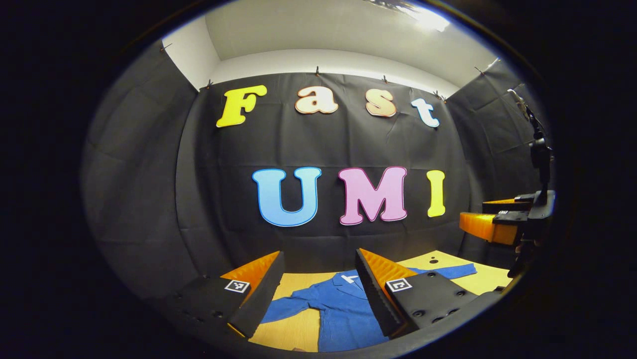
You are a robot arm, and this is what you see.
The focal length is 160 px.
Looking at this photo, what's the depth of the spot at (233, 102)? Answer in a sentence.

It's about 77.1 cm away.

Find the distance between the spot at (285, 249) and the camera. Answer in a sentence.

It's about 74.4 cm away.

So how far away from us is the spot at (452, 156) in this picture? Tell me briefly.

74.1 cm, roughly.

Checking: how far is the spot at (337, 254) from my camera right now? Tell me briefly.

Somewhere near 74.3 cm.

What is the distance between the camera and the spot at (347, 204)? Answer in a sentence.

It's about 74.1 cm away.

Camera distance of the spot at (212, 149)? Answer in a sentence.

I'd estimate 75.7 cm.

Is the spot at (323, 209) out past 30 cm from the camera? Reply YES or NO.

YES.

